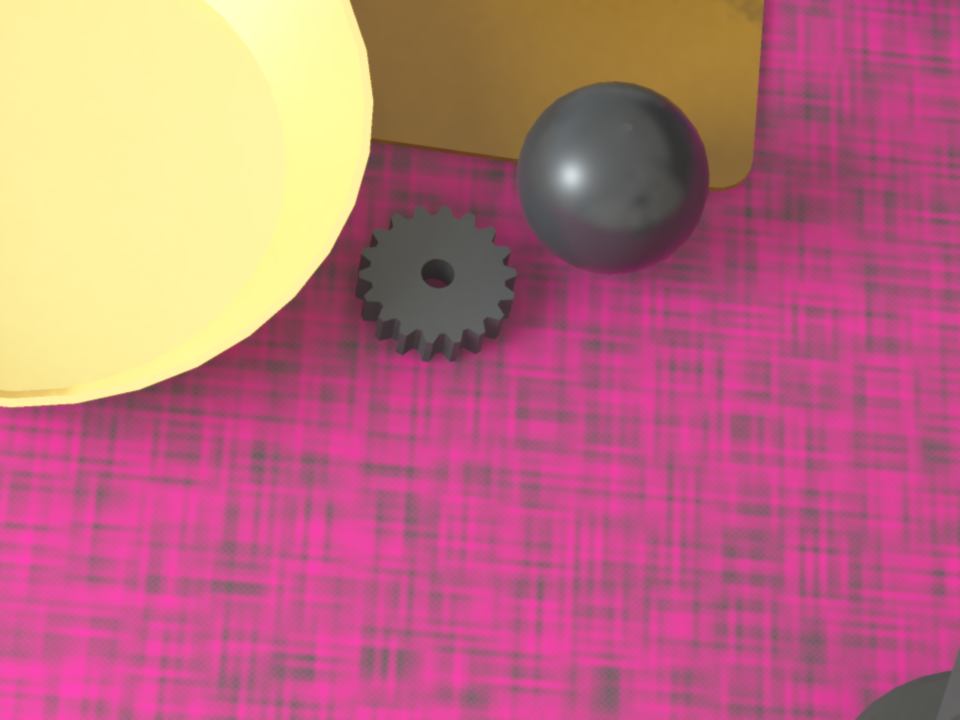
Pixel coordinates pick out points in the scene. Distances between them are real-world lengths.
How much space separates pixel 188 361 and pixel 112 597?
8.2cm

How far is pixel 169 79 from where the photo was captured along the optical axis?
122.8 centimetres

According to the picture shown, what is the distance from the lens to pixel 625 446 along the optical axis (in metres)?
1.19

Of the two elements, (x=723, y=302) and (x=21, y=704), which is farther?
(x=723, y=302)

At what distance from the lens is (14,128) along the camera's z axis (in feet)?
3.98

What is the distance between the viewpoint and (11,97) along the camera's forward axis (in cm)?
121.7

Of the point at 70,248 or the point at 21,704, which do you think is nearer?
the point at 21,704

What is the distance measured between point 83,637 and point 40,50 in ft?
0.73

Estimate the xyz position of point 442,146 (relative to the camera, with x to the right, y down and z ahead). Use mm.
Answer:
(-13, -76, 1233)

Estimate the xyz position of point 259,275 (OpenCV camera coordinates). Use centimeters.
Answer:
(-7.6, -2.9, 118.8)

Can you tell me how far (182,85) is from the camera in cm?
122.8

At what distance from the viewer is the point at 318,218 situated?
3.862 feet

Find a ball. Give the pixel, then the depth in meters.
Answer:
(613, 178), 1.162 meters

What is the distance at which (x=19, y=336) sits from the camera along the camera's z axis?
1.17 meters

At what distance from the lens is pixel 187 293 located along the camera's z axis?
1189 mm

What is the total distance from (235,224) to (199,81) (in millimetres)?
60

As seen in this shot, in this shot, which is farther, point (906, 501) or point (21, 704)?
point (906, 501)

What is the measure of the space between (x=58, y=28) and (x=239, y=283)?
4.75 inches
